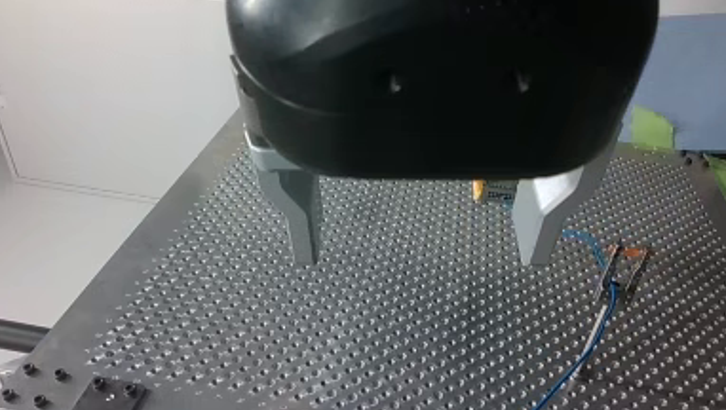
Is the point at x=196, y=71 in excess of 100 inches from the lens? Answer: No
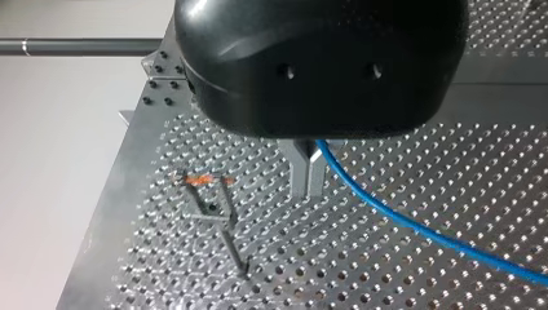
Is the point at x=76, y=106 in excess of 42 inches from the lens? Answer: Yes
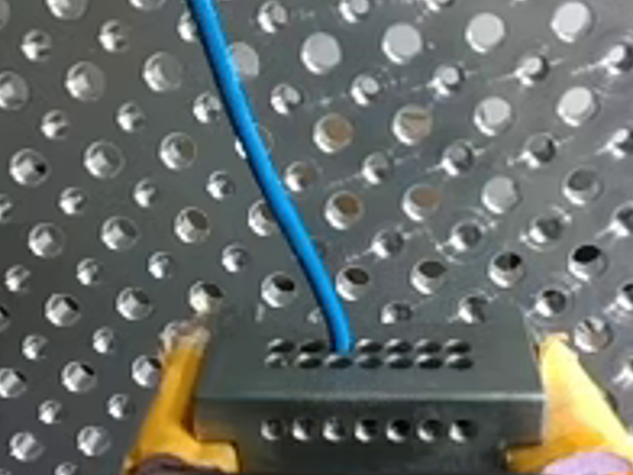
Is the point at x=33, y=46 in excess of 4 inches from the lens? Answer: Yes
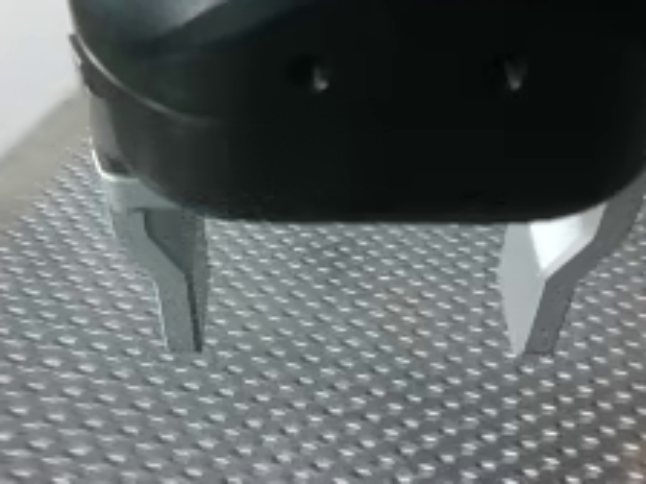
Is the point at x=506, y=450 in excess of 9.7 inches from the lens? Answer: Yes
